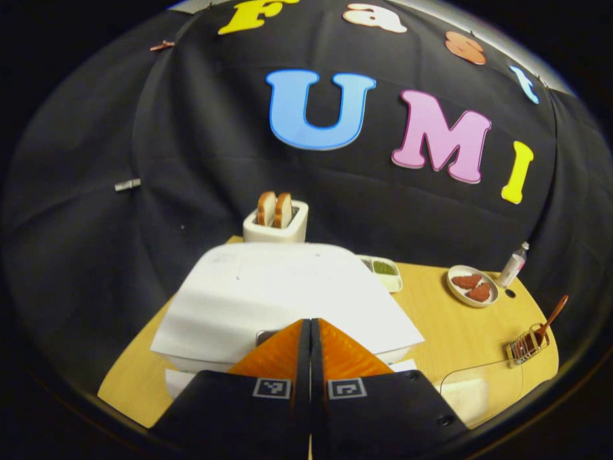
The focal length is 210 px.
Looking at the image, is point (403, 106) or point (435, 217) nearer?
point (403, 106)

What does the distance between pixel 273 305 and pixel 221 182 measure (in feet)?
1.787

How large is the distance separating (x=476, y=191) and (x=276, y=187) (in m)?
0.683

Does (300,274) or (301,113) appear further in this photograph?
(301,113)

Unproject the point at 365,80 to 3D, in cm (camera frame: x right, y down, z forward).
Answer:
(17.7, -51.2, 45.6)

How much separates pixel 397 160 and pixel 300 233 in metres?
0.376

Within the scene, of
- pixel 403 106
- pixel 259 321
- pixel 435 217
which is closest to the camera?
pixel 259 321

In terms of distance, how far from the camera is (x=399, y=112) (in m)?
0.490

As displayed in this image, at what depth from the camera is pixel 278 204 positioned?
492 millimetres

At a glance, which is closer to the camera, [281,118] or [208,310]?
[208,310]

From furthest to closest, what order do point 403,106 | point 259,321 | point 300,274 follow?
point 403,106 → point 300,274 → point 259,321

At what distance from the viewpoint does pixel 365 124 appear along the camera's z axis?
20.65 inches

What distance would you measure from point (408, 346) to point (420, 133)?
62.8 cm

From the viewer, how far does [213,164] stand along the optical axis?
591 millimetres

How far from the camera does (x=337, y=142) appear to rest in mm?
553

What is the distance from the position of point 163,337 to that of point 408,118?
2.465 ft

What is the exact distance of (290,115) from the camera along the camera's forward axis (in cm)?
53.3

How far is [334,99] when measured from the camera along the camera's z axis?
0.501 metres

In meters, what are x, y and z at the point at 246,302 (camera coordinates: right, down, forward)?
(-0.065, 0.089, 0.208)

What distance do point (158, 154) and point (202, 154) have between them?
0.611ft

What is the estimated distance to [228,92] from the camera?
1.649ft

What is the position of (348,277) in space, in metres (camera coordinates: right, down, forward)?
(0.055, 0.071, 0.265)

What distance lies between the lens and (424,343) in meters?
0.323
